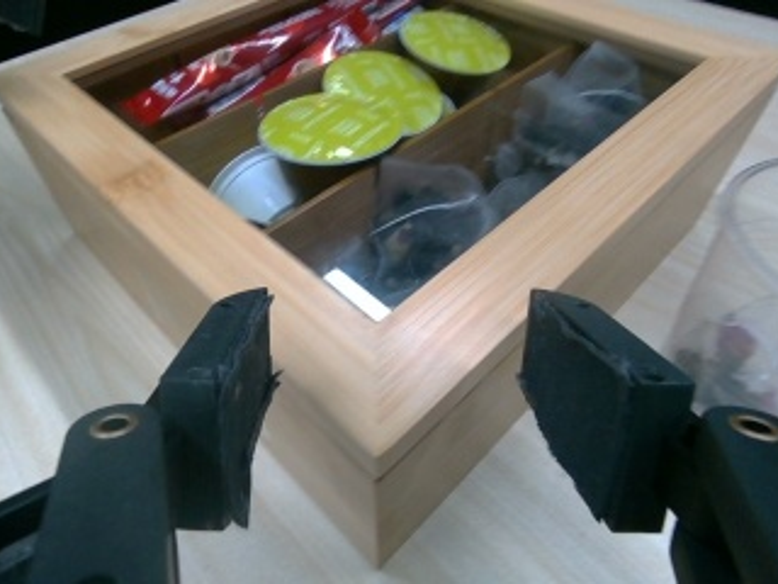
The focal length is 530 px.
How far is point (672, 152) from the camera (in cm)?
16.4
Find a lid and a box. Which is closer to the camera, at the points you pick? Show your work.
Lid: pixel (453, 42), depth: about 24.5 cm
Box: pixel (399, 400), depth: about 11.1 cm
Depths: 11.1 < 24.5
Answer: box
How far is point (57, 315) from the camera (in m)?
0.24
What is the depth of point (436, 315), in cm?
12.5
